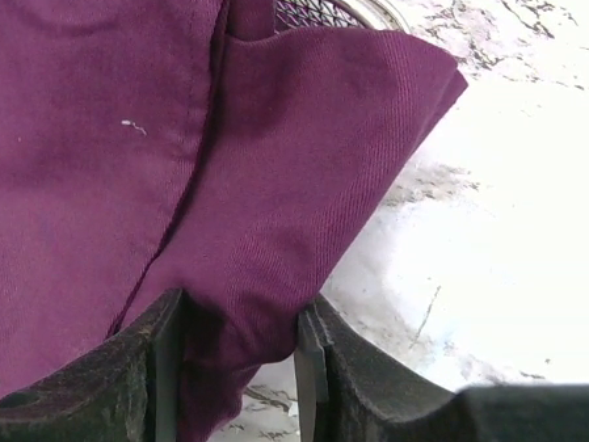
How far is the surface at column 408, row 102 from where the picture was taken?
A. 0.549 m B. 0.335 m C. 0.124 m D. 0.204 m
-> C.
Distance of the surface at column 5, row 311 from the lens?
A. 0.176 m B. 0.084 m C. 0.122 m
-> A.
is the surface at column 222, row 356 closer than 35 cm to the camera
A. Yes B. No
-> A.
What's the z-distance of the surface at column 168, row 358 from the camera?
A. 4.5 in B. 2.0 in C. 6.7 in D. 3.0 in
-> A.
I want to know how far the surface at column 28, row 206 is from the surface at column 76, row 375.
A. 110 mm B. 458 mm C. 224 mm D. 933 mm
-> A.
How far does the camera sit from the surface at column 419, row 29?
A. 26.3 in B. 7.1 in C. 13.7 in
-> B.
